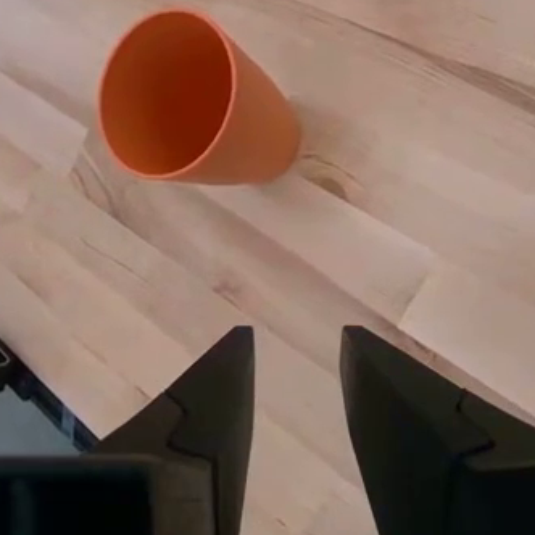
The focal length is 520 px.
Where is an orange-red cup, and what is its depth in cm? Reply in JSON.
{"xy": [197, 116], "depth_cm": 31.4}
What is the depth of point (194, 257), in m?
0.354
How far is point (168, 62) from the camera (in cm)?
27.0
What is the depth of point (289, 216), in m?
0.322
